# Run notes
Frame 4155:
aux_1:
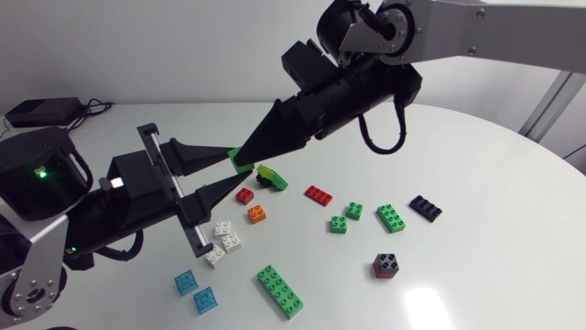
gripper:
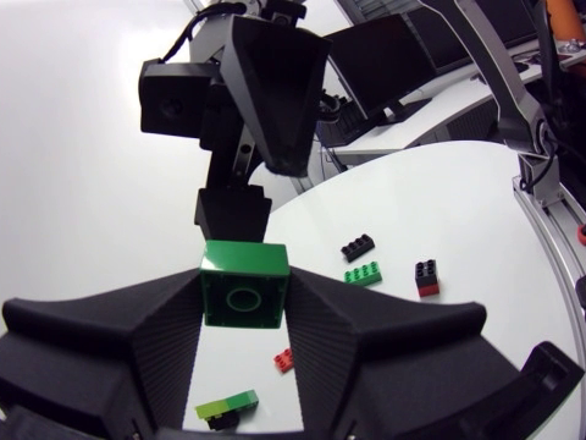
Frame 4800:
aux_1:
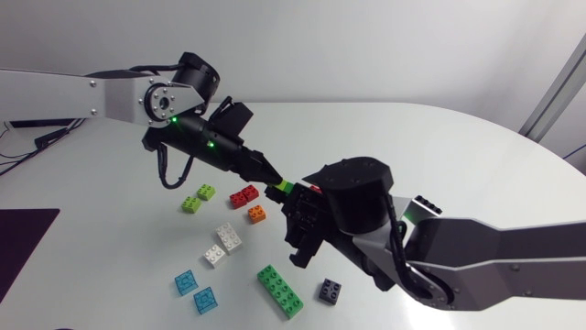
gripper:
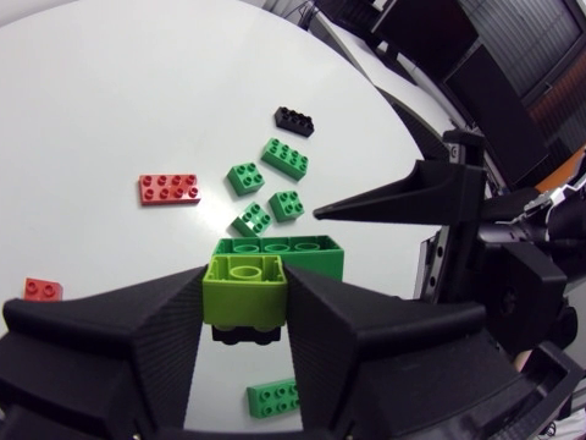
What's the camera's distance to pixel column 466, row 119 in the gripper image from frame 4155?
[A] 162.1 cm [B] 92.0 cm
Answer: [A]
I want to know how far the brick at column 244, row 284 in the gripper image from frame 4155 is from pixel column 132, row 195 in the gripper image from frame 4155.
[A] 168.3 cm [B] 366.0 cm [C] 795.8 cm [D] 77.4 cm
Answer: [D]
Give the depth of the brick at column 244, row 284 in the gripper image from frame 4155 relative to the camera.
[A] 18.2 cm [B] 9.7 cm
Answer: [B]
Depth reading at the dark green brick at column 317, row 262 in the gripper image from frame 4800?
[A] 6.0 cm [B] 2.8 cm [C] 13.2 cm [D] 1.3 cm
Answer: [C]
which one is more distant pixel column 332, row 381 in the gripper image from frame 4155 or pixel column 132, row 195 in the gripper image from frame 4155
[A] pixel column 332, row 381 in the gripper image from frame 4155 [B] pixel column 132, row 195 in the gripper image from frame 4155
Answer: [B]
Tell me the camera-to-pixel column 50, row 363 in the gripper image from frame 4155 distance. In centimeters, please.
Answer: 3.0 cm
